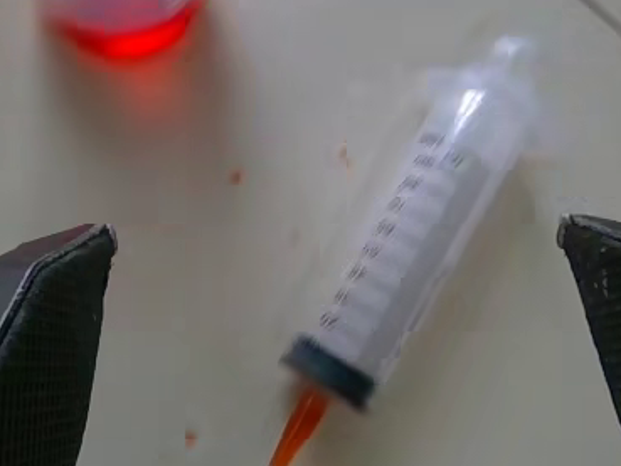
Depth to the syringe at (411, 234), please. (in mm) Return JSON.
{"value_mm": 253}
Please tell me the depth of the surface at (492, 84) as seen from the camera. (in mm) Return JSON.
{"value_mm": 281}
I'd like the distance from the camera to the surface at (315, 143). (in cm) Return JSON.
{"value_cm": 26.2}
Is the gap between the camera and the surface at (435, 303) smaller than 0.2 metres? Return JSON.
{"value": false}
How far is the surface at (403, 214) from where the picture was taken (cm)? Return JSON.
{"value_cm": 25.6}
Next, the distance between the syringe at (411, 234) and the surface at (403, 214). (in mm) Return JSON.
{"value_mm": 9}
